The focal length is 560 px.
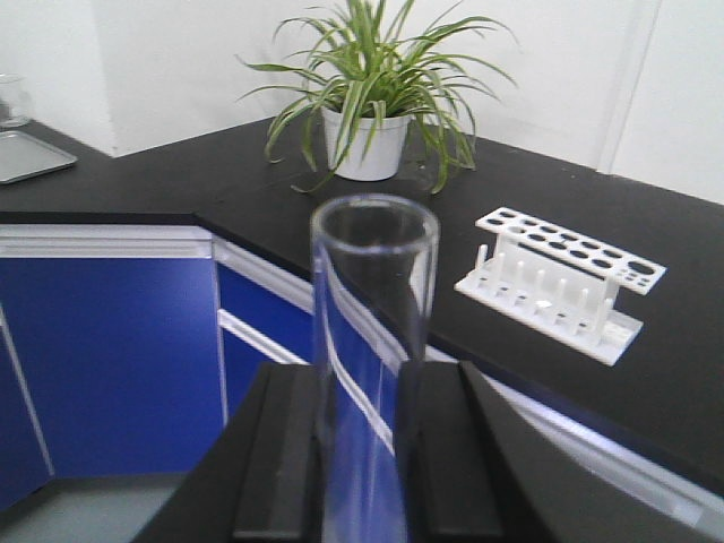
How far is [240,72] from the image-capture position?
1.265 metres

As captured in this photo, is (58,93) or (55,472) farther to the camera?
(55,472)

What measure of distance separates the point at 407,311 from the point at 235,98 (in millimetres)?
1267

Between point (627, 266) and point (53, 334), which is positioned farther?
point (53, 334)

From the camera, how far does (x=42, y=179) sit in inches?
39.13

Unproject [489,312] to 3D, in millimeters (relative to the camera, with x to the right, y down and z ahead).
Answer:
(169, 79, 733)

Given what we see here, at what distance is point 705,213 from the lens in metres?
1.063

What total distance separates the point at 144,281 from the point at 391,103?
0.548 m

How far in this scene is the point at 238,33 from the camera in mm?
1220

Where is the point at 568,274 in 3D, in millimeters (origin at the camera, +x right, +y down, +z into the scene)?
(262, 28, 706)

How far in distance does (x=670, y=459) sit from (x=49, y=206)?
924 millimetres

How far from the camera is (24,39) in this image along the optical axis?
3.770 feet

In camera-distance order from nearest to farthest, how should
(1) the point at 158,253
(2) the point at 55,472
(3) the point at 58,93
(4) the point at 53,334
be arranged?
(1) the point at 158,253, (4) the point at 53,334, (3) the point at 58,93, (2) the point at 55,472

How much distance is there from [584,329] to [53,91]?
109.7 cm

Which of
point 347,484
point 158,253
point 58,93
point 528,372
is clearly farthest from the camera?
point 58,93

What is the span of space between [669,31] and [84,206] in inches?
42.88

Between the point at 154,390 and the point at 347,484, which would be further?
the point at 154,390

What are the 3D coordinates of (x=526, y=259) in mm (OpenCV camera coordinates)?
(219, 10, 736)

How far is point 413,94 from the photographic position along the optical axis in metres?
1.023

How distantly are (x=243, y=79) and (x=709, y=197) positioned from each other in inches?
39.80

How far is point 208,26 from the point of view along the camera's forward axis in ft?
3.789

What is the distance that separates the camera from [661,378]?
2.121 ft

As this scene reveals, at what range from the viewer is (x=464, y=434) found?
0.096 metres
